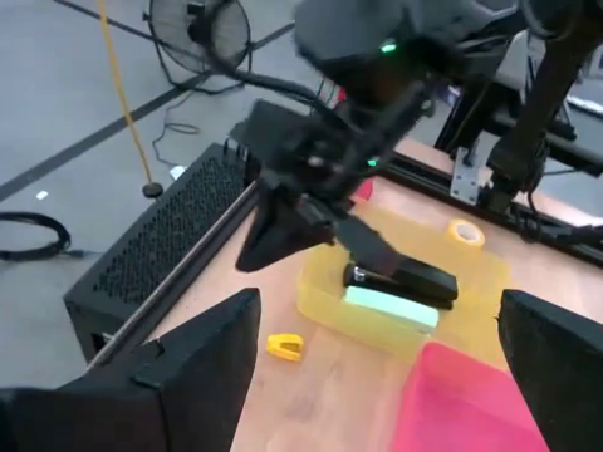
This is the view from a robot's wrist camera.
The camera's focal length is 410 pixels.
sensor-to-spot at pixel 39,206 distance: 1.632 m.
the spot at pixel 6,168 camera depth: 1.743 m.
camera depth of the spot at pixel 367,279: 0.522 m.
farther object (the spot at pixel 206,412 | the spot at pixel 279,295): The spot at pixel 279,295.
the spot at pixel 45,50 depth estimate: 2.456 m.
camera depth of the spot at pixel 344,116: 0.296 m.
